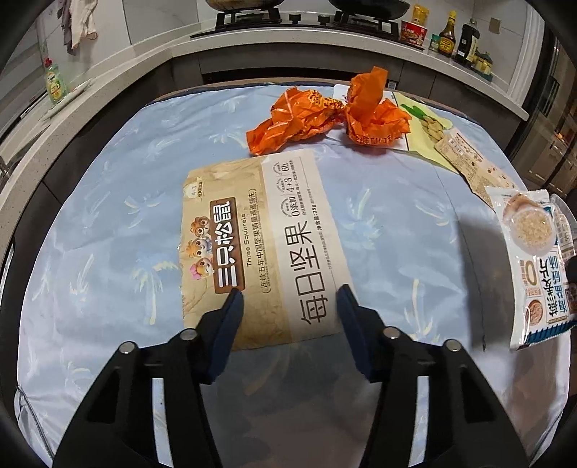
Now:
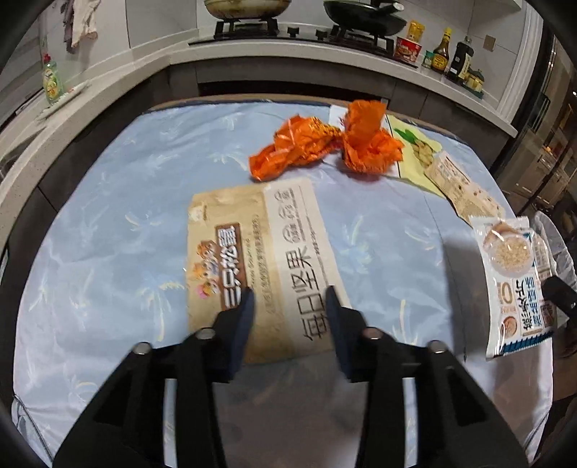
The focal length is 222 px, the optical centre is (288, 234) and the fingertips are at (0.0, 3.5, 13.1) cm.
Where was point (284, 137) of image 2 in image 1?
[282, 110]
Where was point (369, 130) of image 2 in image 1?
[371, 99]
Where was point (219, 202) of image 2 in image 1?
[215, 177]
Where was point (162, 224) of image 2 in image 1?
[158, 205]
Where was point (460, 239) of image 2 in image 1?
[475, 217]
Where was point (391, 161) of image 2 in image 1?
[397, 133]
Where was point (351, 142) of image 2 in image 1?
[354, 113]
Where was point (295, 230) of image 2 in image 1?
[295, 204]
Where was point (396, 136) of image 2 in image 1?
[402, 109]
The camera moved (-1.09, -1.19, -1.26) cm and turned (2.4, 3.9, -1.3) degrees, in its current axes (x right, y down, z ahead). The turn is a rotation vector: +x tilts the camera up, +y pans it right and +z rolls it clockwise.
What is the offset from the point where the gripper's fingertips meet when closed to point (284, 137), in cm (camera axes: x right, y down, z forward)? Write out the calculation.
Match in image 1: (282, 110)
Lens distortion: too large to triangulate
Estimated depth ≈ 17.9 cm
Right of the camera ≈ -0.3 cm
Down from the camera ≈ -8.3 cm
From the fingertips = (right, down, depth) − fingertips = (-0.3, -8.3, 17.9) − (0.0, 3.5, 13.1) = (-0.3, -11.8, 4.8) cm
Between the fingers? no
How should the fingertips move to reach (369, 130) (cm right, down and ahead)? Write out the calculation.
Match in image 1: (371, 99)
Lens distortion: too large to triangulate
Estimated depth ≈ 16.8 cm
Right of the camera ≈ 7.0 cm
Down from the camera ≈ -9.0 cm
From the fingertips = (right, down, depth) − fingertips = (7.0, -9.0, 16.8) − (0.0, 3.5, 13.1) = (7.0, -12.5, 3.7) cm
Between the fingers? no
